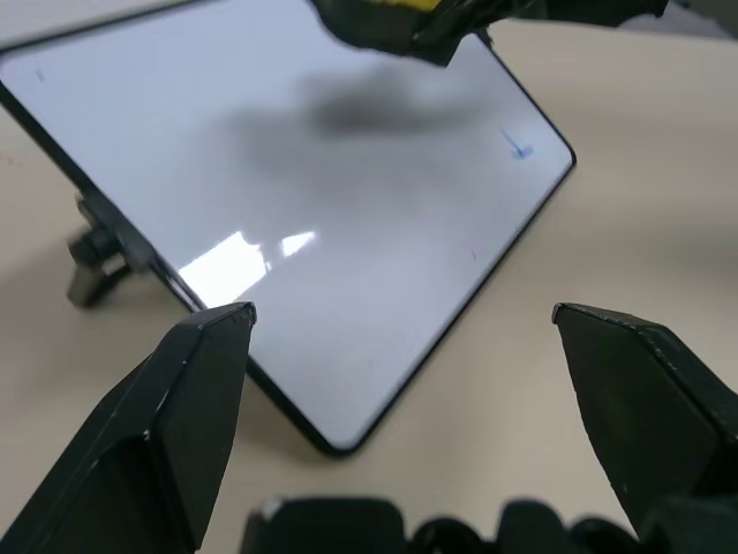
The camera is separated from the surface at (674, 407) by 2.6 inches.
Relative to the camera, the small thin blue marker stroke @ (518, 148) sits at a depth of 10.7 inches.
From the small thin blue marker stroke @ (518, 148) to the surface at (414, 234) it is 4.2 inches.
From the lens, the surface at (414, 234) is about 8.3 inches away.
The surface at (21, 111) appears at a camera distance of 6.1 inches.
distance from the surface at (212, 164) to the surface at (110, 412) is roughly 5.4 inches
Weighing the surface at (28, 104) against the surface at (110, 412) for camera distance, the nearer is the surface at (110, 412).
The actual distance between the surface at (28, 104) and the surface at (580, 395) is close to 7.6 inches.
